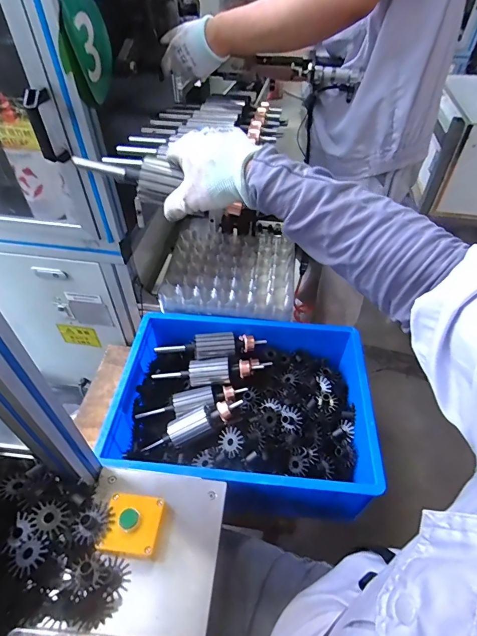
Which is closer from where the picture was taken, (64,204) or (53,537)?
(53,537)

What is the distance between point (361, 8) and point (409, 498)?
1.428 metres

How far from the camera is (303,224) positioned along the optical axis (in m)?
0.365

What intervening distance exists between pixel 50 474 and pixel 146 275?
22.73 inches

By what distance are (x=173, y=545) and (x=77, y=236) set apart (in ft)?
1.924

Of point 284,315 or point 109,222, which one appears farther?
point 284,315

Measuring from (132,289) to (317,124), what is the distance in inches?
22.52

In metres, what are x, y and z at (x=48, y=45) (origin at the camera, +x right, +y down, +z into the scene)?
(-0.264, -0.380, 0.516)

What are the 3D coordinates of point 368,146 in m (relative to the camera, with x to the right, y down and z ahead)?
(0.271, -0.359, 0.773)

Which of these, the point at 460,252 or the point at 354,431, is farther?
the point at 354,431

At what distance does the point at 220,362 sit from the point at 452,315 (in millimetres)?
513

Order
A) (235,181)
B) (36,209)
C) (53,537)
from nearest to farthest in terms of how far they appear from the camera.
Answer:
(235,181) → (53,537) → (36,209)

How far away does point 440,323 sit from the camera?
12.40 inches

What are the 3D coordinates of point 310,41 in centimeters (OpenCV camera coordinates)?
(11.6, -44.3, 59.2)

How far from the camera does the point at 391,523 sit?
1.367m

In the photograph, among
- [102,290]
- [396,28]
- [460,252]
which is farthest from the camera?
[102,290]

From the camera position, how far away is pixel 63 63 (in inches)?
20.66

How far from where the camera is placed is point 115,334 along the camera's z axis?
3.216ft

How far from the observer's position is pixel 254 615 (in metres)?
0.481

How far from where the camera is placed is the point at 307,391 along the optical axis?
0.778 meters

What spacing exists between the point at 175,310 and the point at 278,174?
53.1cm

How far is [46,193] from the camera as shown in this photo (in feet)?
2.432

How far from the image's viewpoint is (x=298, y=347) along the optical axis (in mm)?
852
